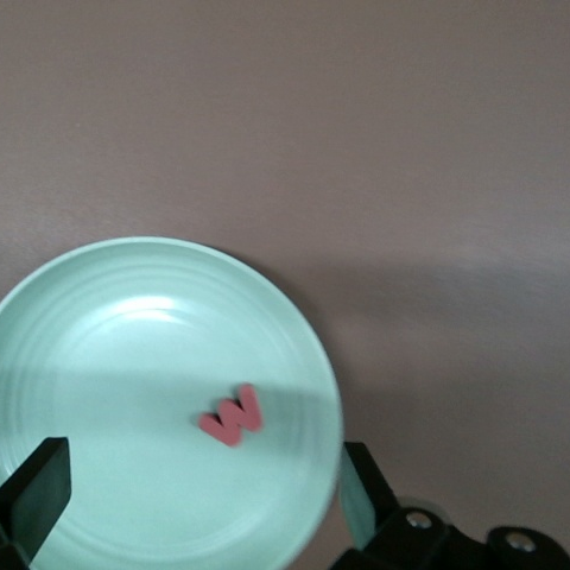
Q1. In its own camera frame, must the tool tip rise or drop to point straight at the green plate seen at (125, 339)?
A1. up

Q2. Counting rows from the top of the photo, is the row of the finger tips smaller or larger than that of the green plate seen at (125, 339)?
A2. larger

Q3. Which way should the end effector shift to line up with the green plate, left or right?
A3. left

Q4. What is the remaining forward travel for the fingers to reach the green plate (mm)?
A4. 94

